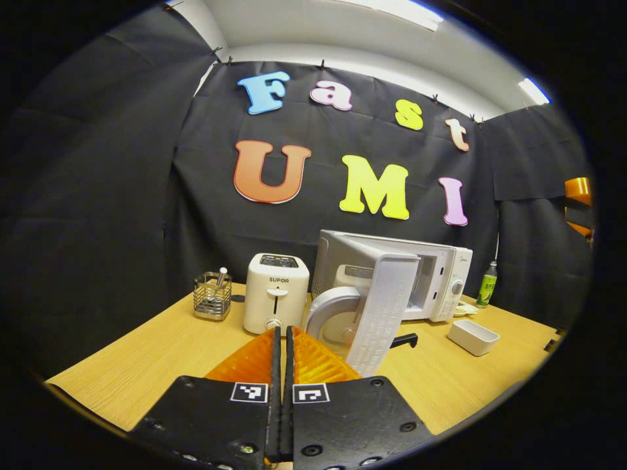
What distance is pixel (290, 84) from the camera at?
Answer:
~0.786 metres.
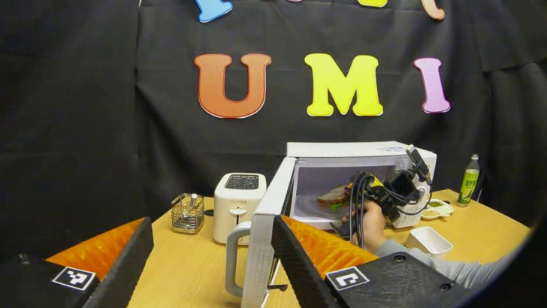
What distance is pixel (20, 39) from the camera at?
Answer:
~0.315 metres.
